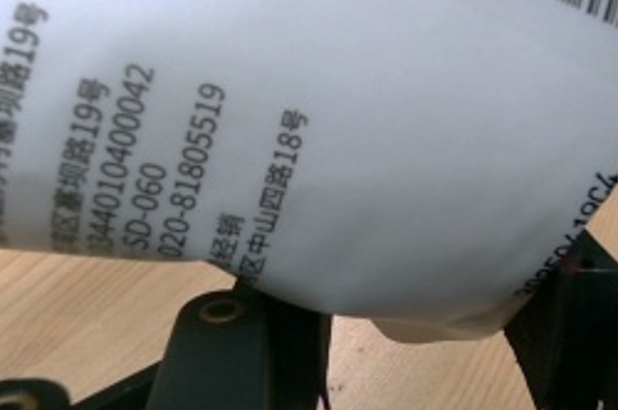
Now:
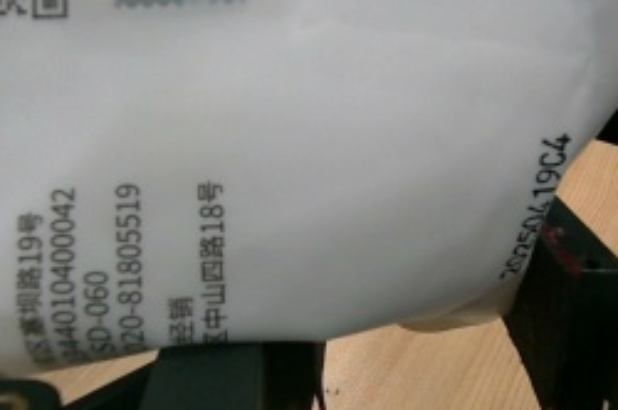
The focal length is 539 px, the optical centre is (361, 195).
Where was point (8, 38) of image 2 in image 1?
out of view
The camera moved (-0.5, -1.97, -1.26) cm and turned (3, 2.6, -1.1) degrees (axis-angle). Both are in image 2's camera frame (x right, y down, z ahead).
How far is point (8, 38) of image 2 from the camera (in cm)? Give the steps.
Same point in image 1: out of view, so can't triangulate
Estimated depth ≈ 5.8 cm
